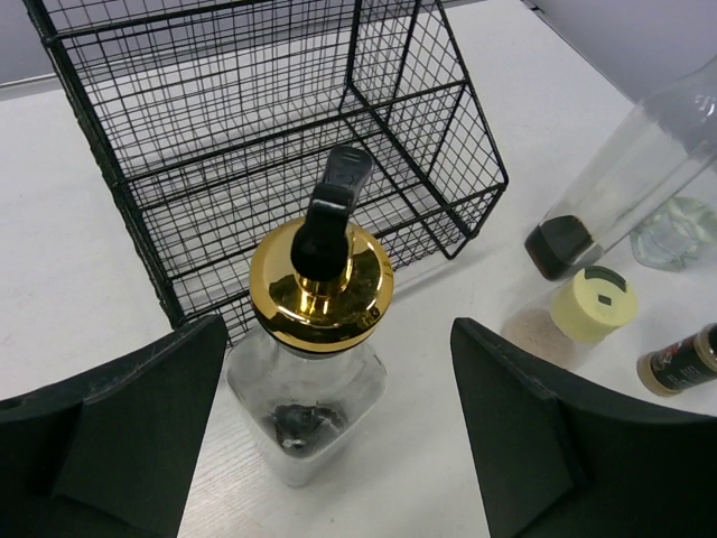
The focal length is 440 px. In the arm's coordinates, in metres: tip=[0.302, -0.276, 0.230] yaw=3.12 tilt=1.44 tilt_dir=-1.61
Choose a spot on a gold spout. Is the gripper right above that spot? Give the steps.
Gold spout: at (322, 280)
Going straight down, the gripper lands at: (337, 325)
Gap right in the picture ≈ -0.010 m
Gap up in the picture ≈ -0.024 m, ignoring height (the point only appears above the landing spot because of the viewpoint)
Picture right, in the arm's axes = (cos(yaw), sin(yaw)) = (cos(3.12), sin(3.12)) = (-1.000, 0.022)
Picture up, in the arm's axes = (-sin(yaw), cos(yaw)) = (-0.022, -1.000)
Move = gap right * picture right + gap up * picture up = -0.010 * (-1.000, 0.022) + (-0.024) * (-0.022, -1.000) = (0.011, 0.024) m
New position = tip + move = (0.302, -0.276) + (0.011, 0.024) = (0.313, -0.252) m
Distance to move = sqrt(0.011^2 + 0.024^2) = 0.026 m
Lined up (within 0.02 m)? 0.026 >= 0.02, so no
